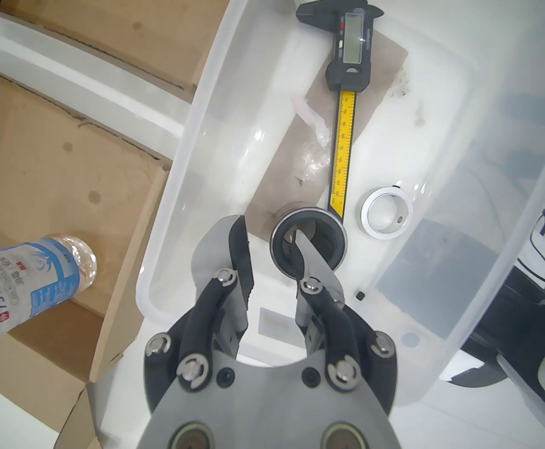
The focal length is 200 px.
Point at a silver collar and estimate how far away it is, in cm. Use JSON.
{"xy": [367, 217], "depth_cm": 19.2}
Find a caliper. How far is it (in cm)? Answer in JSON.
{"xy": [347, 85], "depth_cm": 16.1}
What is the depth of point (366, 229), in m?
0.193
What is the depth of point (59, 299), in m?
0.175
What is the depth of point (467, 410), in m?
1.039
